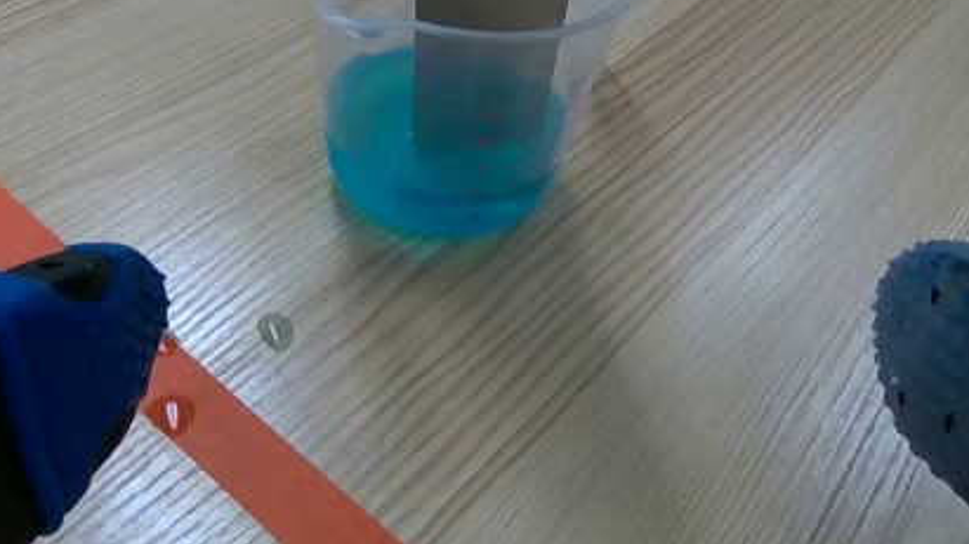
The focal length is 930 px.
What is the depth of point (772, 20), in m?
0.399
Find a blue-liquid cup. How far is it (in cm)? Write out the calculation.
Position in the image: (449, 137)
Edges: (320, 42), (602, 64)
Apparent size = √((602 − 320)² + (64 − 42)²) = 283 px
Real size ≈ 7.8 cm
Depth = focal length × real size ÷ apparent size = 930 × 7.8 ÷ 283 = 25.6 cm
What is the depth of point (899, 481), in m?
0.248
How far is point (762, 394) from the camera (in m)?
0.264
